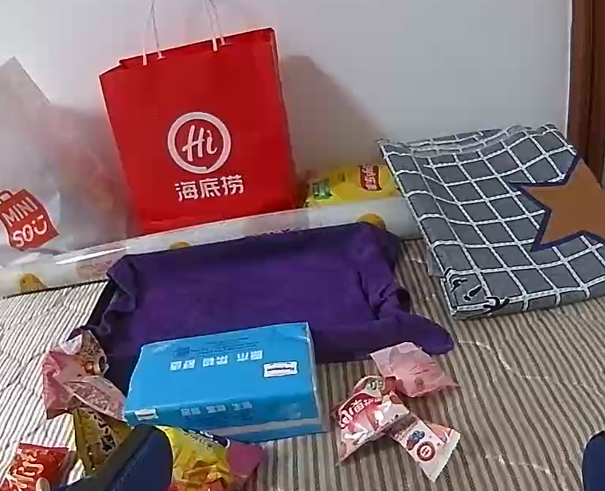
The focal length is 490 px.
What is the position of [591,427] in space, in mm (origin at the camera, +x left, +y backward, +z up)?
(-229, -322, -144)

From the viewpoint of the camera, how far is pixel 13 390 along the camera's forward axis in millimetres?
478

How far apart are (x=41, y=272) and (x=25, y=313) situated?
6.2 cm

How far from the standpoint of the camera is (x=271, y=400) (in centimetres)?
35.0

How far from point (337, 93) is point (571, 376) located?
511mm

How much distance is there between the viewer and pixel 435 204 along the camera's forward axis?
54.7 cm

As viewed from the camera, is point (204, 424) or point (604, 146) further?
point (604, 146)

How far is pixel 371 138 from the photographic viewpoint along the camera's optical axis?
740 millimetres

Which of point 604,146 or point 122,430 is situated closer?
point 122,430

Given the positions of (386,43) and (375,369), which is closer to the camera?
(375,369)

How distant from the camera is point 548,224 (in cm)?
53.8

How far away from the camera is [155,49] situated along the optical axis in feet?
2.18

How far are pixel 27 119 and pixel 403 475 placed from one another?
60.8 centimetres

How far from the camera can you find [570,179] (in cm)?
57.0

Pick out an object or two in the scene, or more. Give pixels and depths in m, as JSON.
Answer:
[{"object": "pink sachet", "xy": [391, 423], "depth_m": 0.338}, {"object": "pink-yellow bag", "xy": [208, 483], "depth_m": 0.296}, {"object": "red packet", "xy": [33, 475], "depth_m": 0.334}]

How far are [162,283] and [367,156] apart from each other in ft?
1.19

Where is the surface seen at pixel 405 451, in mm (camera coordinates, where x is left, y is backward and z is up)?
(-76, -344, -157)

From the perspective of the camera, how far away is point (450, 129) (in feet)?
2.40
